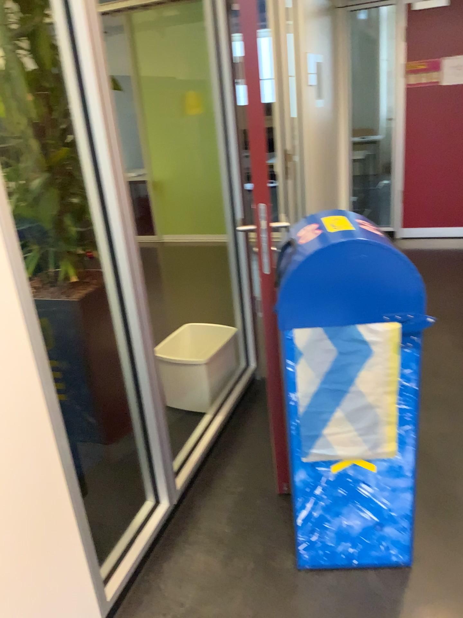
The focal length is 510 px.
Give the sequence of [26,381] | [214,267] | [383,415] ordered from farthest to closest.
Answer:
1. [214,267]
2. [383,415]
3. [26,381]

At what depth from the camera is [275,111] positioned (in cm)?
319

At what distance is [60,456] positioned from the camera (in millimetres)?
1269

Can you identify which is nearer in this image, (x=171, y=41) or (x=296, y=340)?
(x=296, y=340)

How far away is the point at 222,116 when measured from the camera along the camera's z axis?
7.68 feet

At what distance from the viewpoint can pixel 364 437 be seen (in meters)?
1.46

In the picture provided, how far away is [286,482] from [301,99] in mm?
2605

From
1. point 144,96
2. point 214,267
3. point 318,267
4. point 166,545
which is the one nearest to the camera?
point 318,267

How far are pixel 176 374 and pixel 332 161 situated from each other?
266 cm

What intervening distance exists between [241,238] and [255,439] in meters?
0.96

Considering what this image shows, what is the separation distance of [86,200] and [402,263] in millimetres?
945

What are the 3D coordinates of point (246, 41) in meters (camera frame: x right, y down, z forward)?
(0.07, -1.17, 2.30)

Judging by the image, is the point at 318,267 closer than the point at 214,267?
Yes

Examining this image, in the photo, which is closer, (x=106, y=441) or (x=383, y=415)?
(x=383, y=415)

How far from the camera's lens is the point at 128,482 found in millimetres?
2152

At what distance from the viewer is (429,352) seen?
2953 mm

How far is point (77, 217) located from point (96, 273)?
0.27 metres

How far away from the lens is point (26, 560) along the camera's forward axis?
1177 mm

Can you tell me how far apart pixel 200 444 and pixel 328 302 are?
1075mm

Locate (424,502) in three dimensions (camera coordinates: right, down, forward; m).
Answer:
(0.71, 0.73, 1.89)

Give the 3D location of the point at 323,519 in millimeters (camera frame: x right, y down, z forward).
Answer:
(286, 668, 1583)

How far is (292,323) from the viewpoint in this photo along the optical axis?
4.43ft

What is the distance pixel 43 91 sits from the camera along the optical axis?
1845 millimetres
